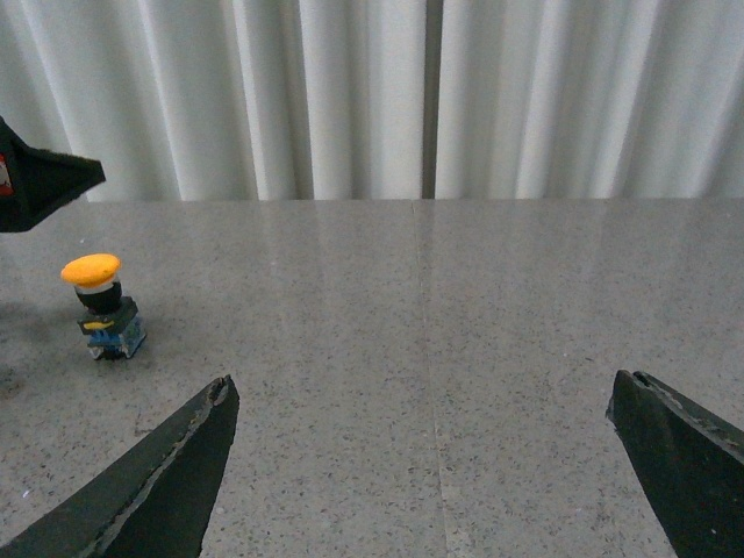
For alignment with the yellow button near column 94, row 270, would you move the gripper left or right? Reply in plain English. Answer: My answer: left.
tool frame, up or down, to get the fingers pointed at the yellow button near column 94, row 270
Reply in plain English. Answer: It's down in the gripper's frame.
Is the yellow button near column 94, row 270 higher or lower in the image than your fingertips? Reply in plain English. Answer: The yellow button near column 94, row 270 is higher in the image.
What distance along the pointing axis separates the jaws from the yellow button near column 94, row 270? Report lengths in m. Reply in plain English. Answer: About 0.215 m.
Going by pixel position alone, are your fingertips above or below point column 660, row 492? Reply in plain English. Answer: In the picture, the fingertips are above point column 660, row 492.
